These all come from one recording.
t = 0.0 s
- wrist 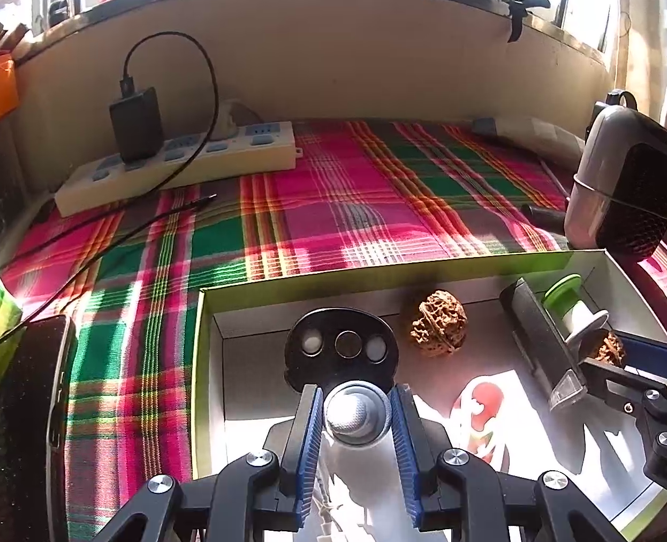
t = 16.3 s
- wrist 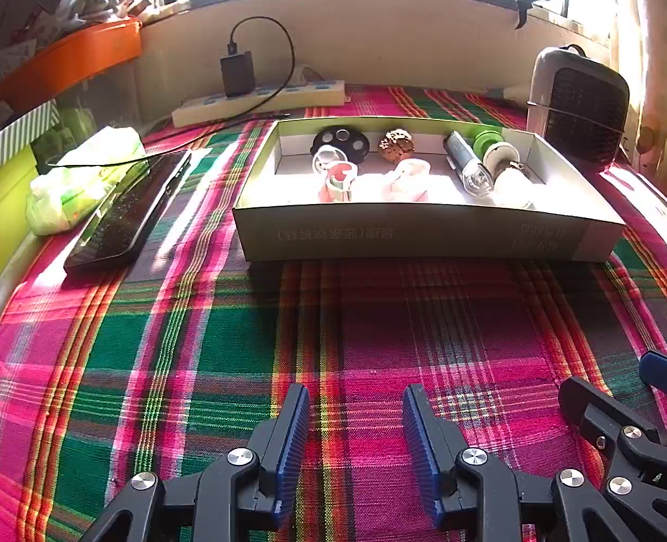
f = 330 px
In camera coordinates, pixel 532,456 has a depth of 9.7 centimeters.
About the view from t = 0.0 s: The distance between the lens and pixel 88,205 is 25.7 centimeters.
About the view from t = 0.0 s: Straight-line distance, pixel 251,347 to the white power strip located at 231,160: 19.1 centimeters.
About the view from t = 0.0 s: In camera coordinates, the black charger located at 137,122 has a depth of 24.5 centimeters.
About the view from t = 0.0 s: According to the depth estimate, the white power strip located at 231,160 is 27.3 centimeters from the camera.
